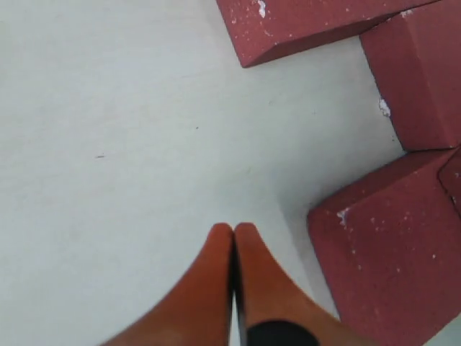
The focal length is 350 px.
fingertips to the brick seen at x=386, y=234 along approach axis: 0.119 m
the brick seen at x=386, y=234 L/R: Right
